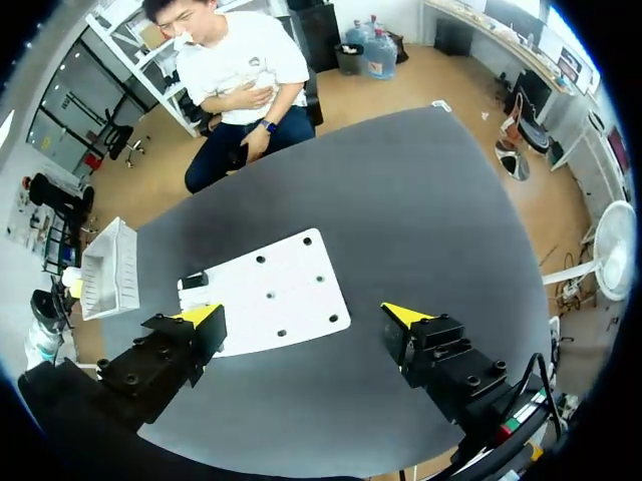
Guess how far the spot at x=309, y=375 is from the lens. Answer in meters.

0.269 m

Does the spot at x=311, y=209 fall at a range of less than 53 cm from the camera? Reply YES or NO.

YES

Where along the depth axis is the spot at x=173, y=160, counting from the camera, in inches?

66.6 in

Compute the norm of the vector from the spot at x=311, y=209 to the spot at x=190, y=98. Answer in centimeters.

185.3 cm

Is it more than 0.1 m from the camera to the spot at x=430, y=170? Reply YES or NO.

YES

